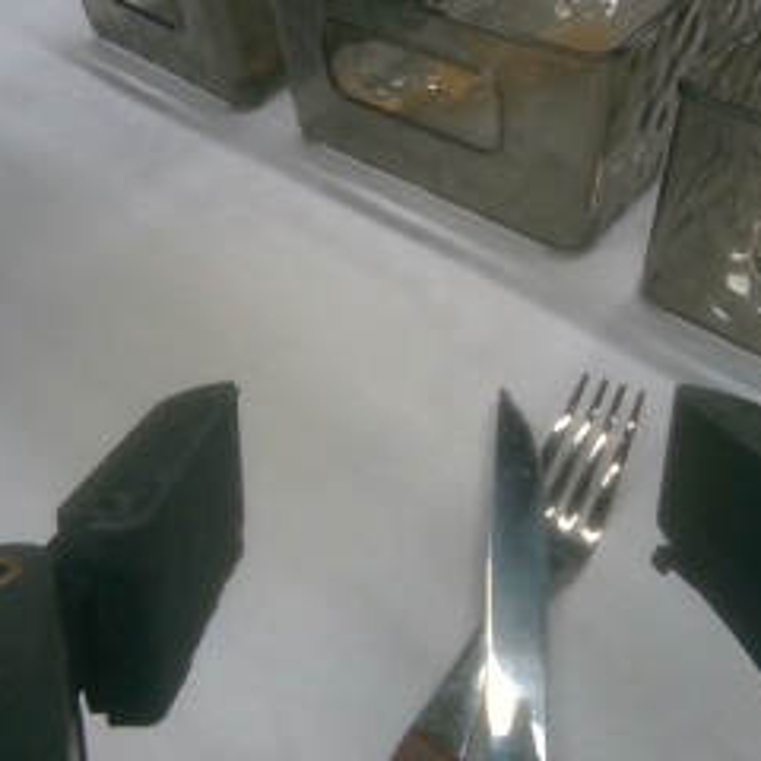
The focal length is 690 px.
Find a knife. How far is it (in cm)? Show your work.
Location: (518, 540)
Edge pixels: (489, 575), (546, 575)
Span in pixels = 546 - 489 = 57 px
Real span ≈ 1.4 cm
Depth = focal length × real span / span in pixels = 690 × 1.4 / 57 = 16.9 cm
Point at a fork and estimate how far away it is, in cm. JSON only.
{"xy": [578, 448], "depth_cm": 19.8}
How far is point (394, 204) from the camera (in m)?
0.280
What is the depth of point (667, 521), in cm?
10.2
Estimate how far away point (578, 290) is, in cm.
24.1
